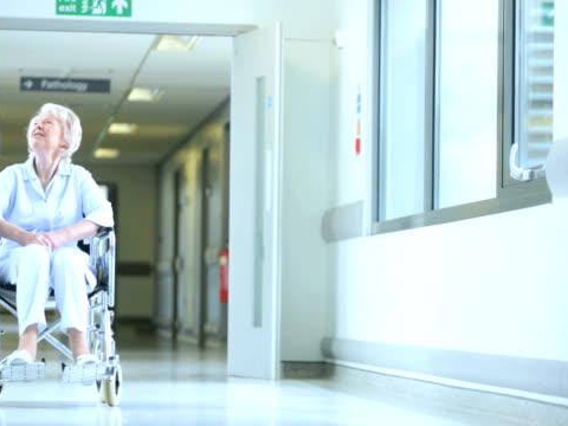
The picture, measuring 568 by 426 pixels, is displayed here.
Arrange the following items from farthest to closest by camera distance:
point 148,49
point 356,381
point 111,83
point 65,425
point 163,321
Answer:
point 163,321, point 111,83, point 148,49, point 356,381, point 65,425

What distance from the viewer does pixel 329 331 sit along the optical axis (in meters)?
7.31

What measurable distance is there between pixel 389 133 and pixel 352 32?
78cm

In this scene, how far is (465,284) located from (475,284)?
119mm

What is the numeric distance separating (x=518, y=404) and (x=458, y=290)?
803 mm

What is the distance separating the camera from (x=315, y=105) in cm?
748

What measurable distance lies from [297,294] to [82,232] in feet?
9.69

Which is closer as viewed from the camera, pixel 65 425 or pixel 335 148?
pixel 65 425

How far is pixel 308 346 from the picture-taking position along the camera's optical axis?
7405 mm

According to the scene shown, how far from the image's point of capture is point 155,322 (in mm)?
21374

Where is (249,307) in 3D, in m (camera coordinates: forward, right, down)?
(7.07, -0.21, 0.56)

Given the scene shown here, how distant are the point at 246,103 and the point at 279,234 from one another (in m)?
0.90

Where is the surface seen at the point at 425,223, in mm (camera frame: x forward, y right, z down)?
(5586, 669, 48)

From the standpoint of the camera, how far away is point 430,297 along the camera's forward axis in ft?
17.3

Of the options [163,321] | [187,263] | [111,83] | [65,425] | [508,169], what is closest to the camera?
[65,425]

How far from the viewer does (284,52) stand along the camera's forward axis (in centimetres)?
713

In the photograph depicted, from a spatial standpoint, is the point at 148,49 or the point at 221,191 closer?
the point at 148,49

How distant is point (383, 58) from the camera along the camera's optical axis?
661 centimetres

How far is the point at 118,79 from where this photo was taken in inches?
470

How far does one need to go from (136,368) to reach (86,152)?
457 inches

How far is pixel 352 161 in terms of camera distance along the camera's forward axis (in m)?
6.93

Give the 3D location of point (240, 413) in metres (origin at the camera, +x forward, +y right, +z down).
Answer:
(4.33, -0.16, 0.74)
